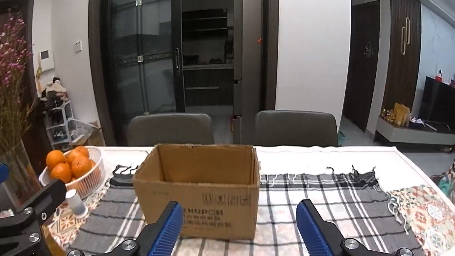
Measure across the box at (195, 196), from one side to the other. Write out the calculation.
Actual size ~ 20.1 cm
Opposite edges: (195, 237), (196, 145)
Size in the image = sqrt((196 - 195)**2 + (237 - 145)**2) = 92 px
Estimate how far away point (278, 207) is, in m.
0.485
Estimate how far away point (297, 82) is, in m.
1.432
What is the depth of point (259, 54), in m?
1.548
